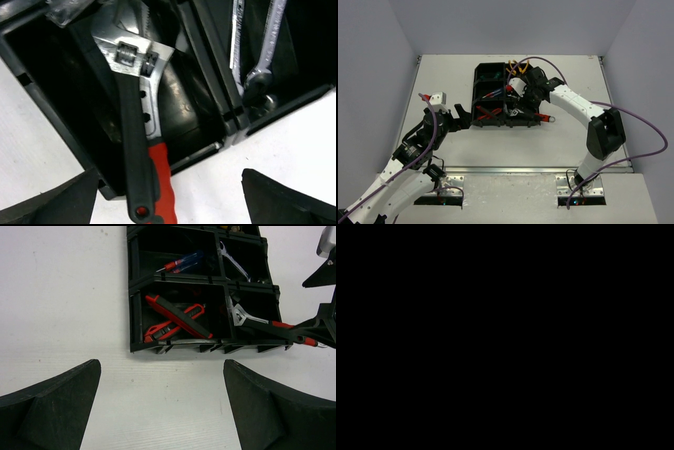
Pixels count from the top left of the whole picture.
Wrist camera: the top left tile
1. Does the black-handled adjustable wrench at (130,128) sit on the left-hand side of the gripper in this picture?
yes
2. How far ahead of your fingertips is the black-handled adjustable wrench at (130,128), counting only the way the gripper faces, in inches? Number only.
2.2
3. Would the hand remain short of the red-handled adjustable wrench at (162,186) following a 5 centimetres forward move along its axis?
no
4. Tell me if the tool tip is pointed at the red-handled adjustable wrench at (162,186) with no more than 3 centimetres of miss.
no
